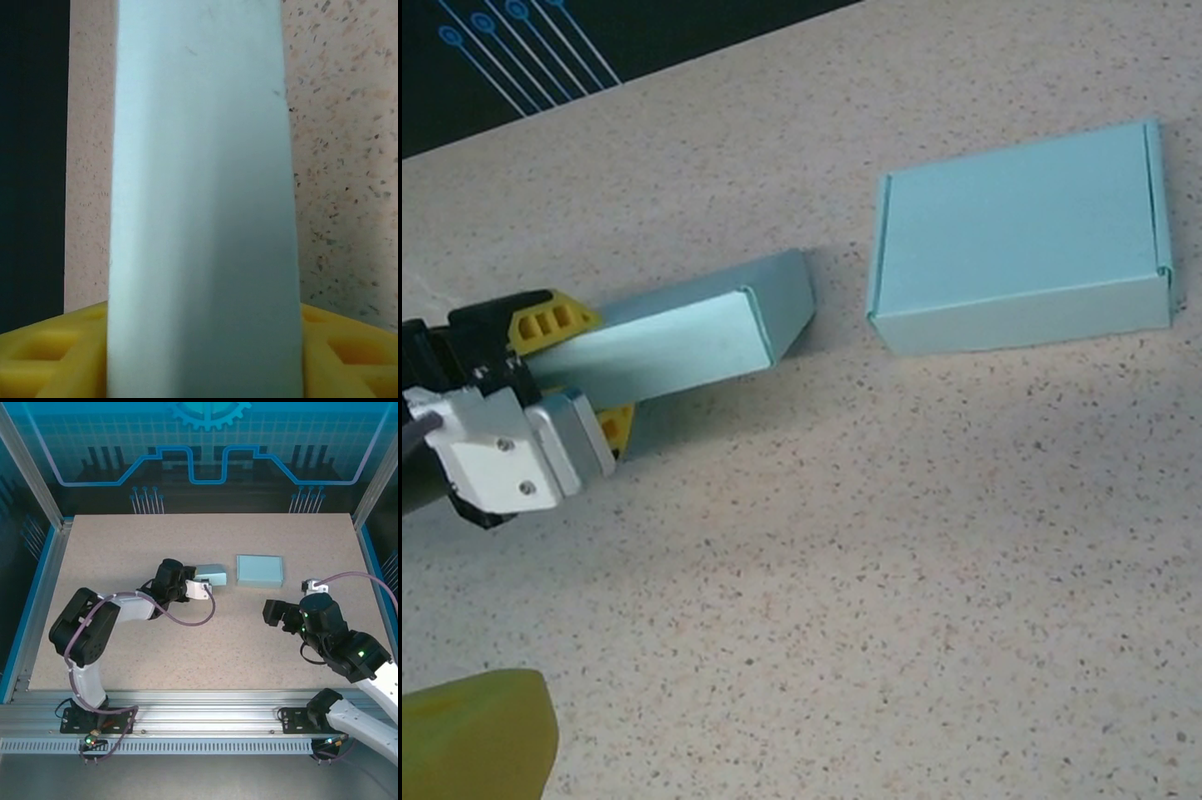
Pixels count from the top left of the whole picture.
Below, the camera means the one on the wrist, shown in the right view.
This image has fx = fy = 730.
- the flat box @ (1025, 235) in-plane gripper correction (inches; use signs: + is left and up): [-2.4, 0.0]
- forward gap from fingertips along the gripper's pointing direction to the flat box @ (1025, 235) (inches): 12.1
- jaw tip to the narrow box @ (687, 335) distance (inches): 11.7
